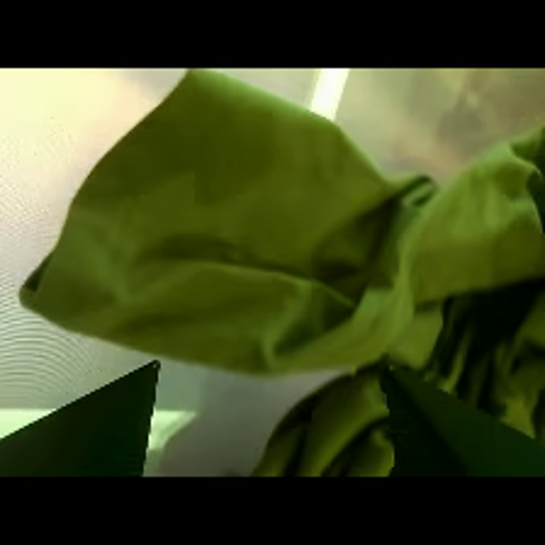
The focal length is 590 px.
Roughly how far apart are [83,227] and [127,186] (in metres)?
0.021

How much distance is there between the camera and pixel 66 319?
19.7cm

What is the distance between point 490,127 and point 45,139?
0.280 meters

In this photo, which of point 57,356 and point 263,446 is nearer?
point 57,356

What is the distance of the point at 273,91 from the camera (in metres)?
0.241

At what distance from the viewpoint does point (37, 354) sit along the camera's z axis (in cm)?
19.7

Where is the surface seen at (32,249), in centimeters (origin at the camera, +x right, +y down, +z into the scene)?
(-7.2, -1.1, 19.0)

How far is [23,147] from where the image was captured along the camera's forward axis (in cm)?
18.1

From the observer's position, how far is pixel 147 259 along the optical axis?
20.6 cm

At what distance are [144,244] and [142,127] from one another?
0.133 feet

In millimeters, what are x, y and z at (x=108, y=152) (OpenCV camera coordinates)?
(-49, -44, 197)

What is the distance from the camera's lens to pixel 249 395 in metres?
0.268

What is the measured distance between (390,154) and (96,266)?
0.568 ft

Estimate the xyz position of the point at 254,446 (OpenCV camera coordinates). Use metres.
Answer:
(0.000, 0.078, 0.278)

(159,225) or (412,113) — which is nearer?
(159,225)

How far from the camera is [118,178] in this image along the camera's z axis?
0.200 meters

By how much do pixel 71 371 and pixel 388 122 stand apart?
0.194 meters

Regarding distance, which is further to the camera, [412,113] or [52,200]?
[412,113]

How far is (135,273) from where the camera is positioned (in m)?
0.203

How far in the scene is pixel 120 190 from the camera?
0.200 metres
